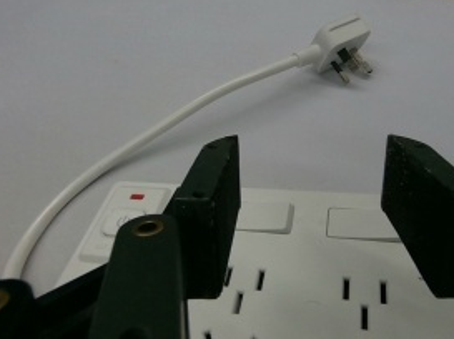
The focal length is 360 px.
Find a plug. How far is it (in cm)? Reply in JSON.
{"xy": [341, 35], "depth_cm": 23.1}
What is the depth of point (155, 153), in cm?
22.2
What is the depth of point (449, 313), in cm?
11.8
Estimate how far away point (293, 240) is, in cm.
14.3
